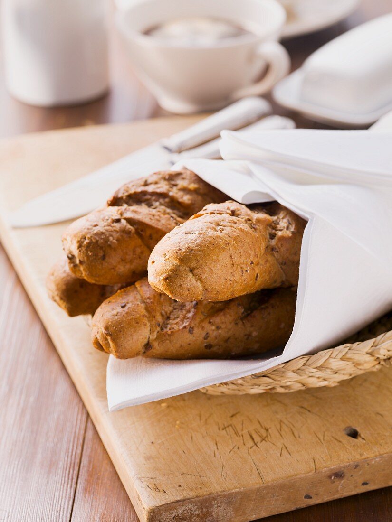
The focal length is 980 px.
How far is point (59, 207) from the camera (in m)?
0.669
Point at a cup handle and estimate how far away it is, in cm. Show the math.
Position in the image: (272, 70)
Edges: (237, 99), (283, 47)
Size in the image = √((283 − 237)² + (99 − 47)²) = 69 px
Real size ≈ 5.6 cm
Depth = focal length × real size / size in the image = 980 × 5.6 / 69 = 79.5 cm
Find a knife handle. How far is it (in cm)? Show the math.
Position in the image: (215, 144)
Edges: (173, 162), (289, 118)
Size in the image = √((289 − 173)² + (162 − 118)²) = 124 px
Real size ≈ 8.7 cm
Depth = focal length × real size / size in the image = 980 × 8.7 / 124 = 68.8 cm
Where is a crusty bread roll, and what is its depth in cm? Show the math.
Position in the image: (192, 324)
Edges: (92, 326), (292, 321)
Size in the image = √((292 − 92)² + (326 − 321)²) = 200 px
Real size ≈ 10.6 cm
Depth = focal length × real size / size in the image = 980 × 10.6 / 200 = 51.9 cm
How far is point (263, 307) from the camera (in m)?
0.527
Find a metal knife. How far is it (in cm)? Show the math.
Position in the image: (136, 166)
Edges: (12, 224), (267, 103)
Size in the image = √((267 − 12)² + (224 − 103)²) = 282 px
Real size ≈ 19.6 cm
Depth = focal length × real size / size in the image = 980 × 19.6 / 282 = 68.1 cm
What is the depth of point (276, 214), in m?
0.526
